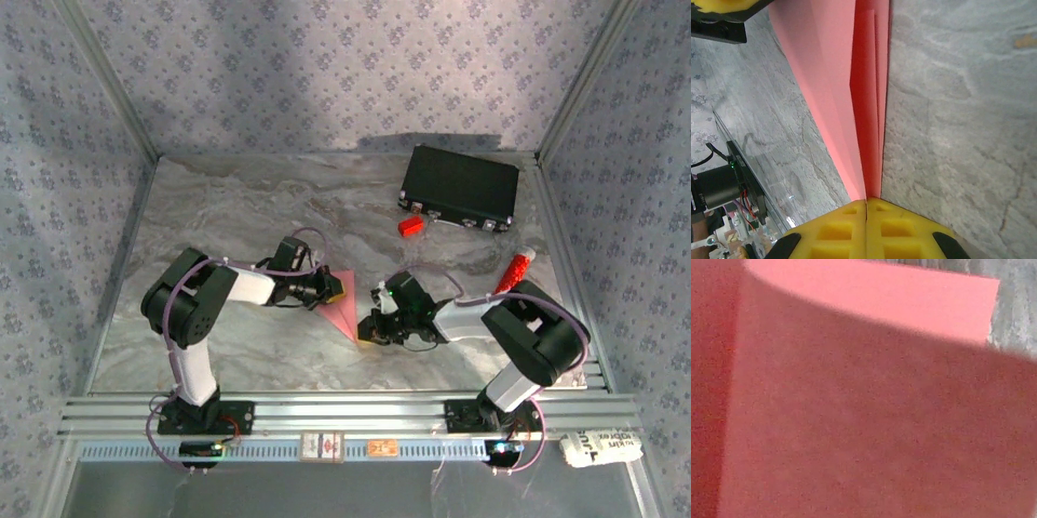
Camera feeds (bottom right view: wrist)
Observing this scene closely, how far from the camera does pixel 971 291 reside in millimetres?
92

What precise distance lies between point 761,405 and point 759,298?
12 millimetres

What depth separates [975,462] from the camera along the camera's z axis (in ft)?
0.205

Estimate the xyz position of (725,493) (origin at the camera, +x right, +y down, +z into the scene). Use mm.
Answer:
(-17, 13, 56)

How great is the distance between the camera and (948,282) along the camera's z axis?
0.277 feet

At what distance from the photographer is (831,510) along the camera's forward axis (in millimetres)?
60

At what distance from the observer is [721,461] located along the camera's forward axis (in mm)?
54

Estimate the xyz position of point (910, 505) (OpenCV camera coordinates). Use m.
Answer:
(0.007, 0.016, 0.063)

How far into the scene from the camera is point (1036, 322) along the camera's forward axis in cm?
13.0

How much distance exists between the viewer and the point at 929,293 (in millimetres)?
81

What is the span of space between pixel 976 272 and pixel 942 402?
1.78 inches

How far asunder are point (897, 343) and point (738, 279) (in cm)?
1.9

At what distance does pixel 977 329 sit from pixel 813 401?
54mm

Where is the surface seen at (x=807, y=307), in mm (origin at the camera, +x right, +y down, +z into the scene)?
(-6, -9, 52)

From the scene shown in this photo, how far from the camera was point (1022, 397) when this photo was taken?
0.061m

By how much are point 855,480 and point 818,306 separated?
23mm

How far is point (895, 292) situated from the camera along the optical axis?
0.242ft
